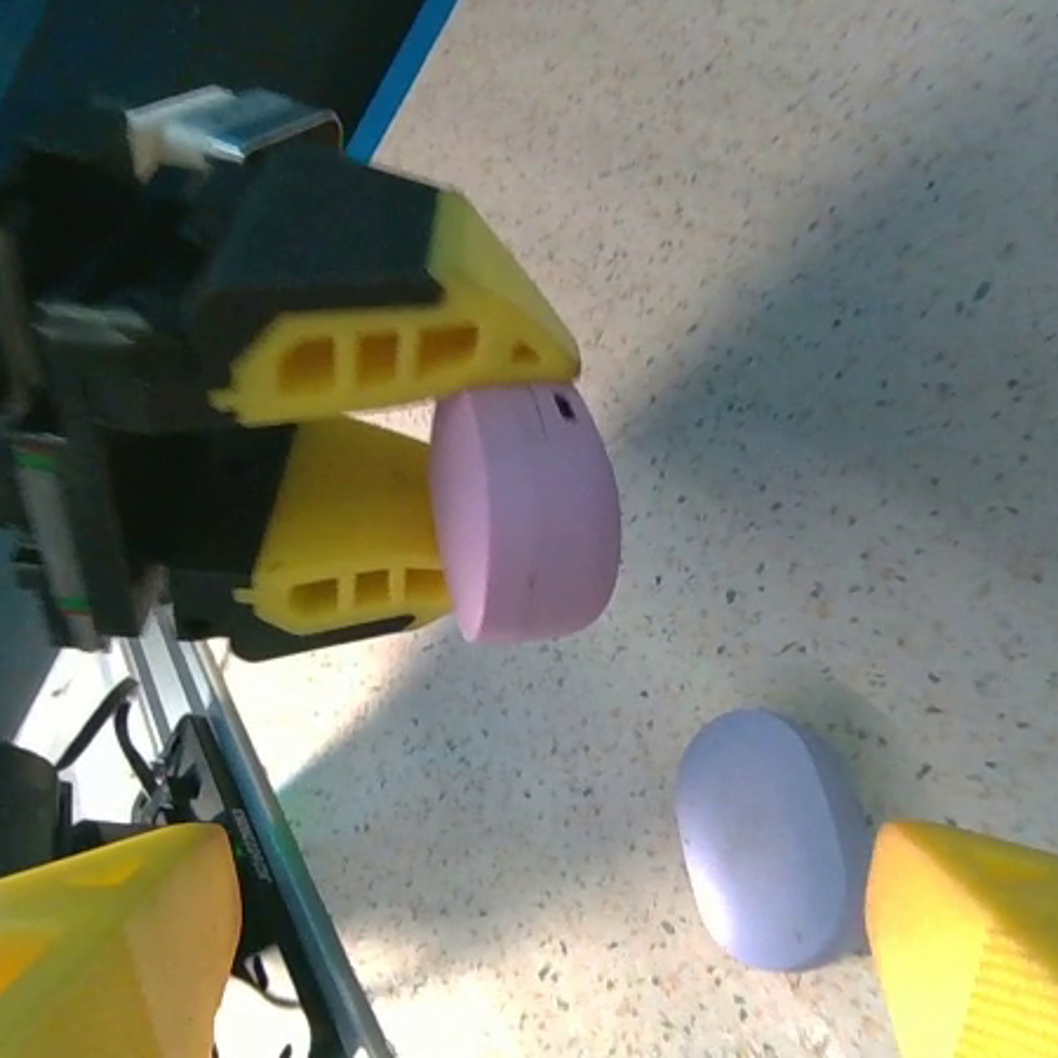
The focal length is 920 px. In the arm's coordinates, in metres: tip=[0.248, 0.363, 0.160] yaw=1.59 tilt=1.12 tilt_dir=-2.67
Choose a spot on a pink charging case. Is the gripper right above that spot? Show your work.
Pink charging case: at (520, 469)
Spot straight below the gripper: (1035, 938)
Error right in the image ≈ -0.022 m
Error up in the image ≈ 0.064 m
Image right, in the arm's axes = (cos(yaw), sin(yaw)) = (cos(1.59), sin(1.59)) = (-0.019, 1.000)
Image up, in the arm's axes = (-sin(yaw), cos(yaw)) = (-1.000, -0.019)
Move = error right × image right + error up × image up = -0.022 × (-0.019, 1.000) + 0.064 × (-1.000, -0.019) = (-0.064, -0.023) m
Target = tip + move = (0.248, 0.363) + (-0.064, -0.023) = (0.184, 0.340) m
Length of the move = √((-0.064)² + (-0.023)²) = 0.068 m
Lined up (within 0.02 m)? 0.068 ≥ 0.02, so no
